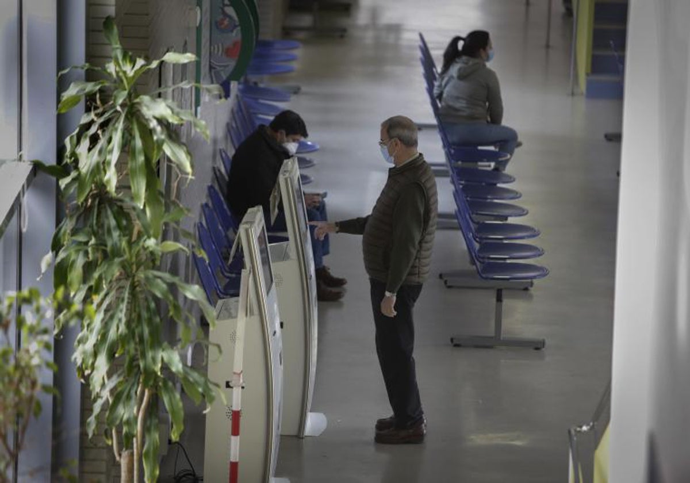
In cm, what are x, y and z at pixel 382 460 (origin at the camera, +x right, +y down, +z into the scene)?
(19, 108, 1402)

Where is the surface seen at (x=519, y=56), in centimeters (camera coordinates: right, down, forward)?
(225, -238, 3672)

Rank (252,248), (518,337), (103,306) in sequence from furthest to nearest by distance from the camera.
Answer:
(518,337) → (252,248) → (103,306)

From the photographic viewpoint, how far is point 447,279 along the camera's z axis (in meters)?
19.7

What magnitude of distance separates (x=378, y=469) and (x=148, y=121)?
4.89m

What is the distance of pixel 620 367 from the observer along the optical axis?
31.5 feet

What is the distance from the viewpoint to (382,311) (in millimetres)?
13742

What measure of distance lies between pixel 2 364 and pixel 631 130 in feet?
10.6

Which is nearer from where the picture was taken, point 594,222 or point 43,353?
point 43,353

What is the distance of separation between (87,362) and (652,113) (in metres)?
2.01

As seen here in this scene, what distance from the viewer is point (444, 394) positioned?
15.9 metres

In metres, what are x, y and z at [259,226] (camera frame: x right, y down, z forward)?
(-0.36, -0.06, 12.04)

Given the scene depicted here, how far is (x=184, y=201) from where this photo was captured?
15680mm

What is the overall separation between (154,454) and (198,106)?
284 inches

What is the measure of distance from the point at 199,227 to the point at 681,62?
7.86m

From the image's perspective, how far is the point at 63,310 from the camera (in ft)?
33.1

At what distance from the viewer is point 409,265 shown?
13.4 meters

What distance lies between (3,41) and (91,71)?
49 centimetres

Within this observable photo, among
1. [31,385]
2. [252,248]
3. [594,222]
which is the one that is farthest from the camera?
[594,222]

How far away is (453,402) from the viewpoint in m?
15.6

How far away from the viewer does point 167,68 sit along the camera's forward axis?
14.3 meters

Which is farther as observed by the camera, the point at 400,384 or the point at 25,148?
the point at 400,384

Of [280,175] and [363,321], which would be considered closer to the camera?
[280,175]
